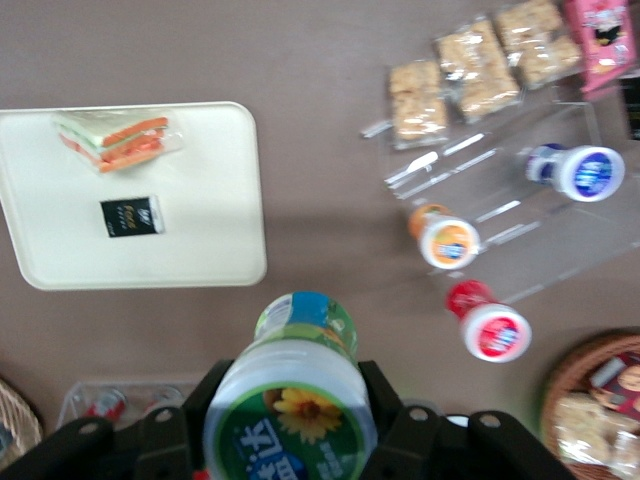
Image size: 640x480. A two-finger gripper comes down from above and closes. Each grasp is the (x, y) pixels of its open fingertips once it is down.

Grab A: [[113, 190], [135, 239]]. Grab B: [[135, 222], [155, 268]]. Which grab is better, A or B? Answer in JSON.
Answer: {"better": "A", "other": "finger_hits_object"}

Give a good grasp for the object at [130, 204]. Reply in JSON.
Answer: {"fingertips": [[130, 189], [141, 238]]}

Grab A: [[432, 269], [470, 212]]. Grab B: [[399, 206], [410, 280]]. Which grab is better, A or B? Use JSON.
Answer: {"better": "A", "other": "slips"}

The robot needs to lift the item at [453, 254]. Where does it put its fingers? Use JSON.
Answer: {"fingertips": [[415, 259], [468, 212]]}

